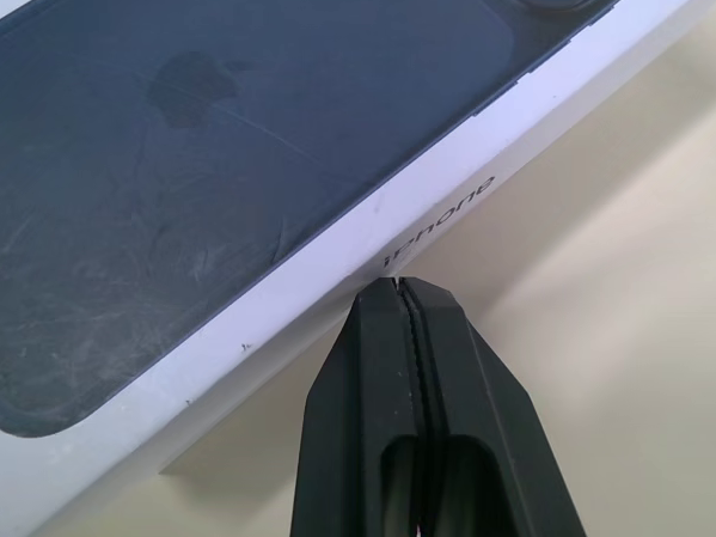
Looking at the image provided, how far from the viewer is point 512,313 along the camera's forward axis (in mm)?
128

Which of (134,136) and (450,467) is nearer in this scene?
(450,467)

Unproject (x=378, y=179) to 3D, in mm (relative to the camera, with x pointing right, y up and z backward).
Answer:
(4, 17, -91)

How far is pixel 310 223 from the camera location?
8.8 cm

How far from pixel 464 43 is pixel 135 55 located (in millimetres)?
69

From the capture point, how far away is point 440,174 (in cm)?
8.5

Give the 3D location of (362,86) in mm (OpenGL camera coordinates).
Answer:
(1, 37, -95)

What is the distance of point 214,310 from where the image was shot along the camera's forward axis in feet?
0.271

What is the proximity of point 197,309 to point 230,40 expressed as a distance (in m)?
0.057

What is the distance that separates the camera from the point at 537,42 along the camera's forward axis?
99 millimetres

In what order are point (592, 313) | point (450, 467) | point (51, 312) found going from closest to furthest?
1. point (450, 467)
2. point (51, 312)
3. point (592, 313)

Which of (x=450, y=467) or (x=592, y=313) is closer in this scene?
(x=450, y=467)

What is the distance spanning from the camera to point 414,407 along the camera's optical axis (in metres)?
0.063

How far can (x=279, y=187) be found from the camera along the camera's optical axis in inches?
3.53

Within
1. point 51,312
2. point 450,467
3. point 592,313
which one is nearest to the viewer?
point 450,467

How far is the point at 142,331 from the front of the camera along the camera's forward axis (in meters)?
0.082

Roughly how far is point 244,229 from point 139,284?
2.1 cm

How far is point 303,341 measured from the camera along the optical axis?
0.093 metres

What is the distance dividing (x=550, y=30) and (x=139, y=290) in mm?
99

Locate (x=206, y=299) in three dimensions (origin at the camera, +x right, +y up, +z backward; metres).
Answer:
(-0.027, -0.006, -0.084)

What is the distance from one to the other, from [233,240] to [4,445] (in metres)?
0.047

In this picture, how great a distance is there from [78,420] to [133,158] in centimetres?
4.9

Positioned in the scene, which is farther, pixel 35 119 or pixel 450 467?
pixel 35 119
